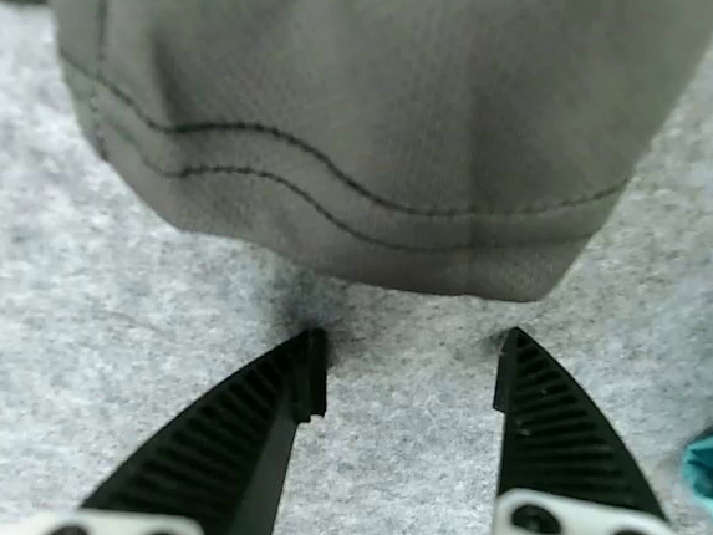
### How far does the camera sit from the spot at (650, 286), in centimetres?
11.5 centimetres

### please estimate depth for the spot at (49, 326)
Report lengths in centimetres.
10.6 centimetres

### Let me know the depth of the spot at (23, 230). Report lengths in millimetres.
92 millimetres

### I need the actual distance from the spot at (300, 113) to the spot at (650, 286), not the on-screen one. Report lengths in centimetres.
8.3 centimetres

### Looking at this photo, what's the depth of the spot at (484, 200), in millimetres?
70 millimetres

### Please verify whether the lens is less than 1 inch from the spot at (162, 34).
no

